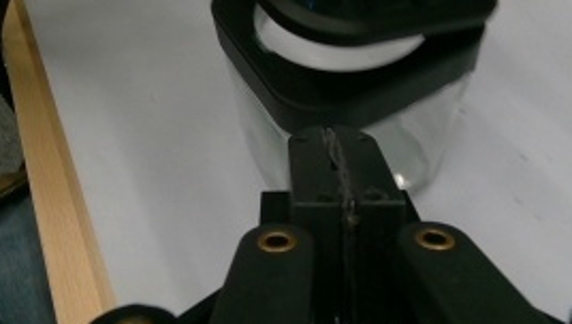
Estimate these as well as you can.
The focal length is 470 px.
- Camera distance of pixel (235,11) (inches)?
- Depth: 5.9 inches.
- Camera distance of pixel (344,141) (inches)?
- Depth: 3.8 inches.
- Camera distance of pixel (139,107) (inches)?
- Depth: 9.3 inches.
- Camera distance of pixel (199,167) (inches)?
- Depth: 8.4 inches.
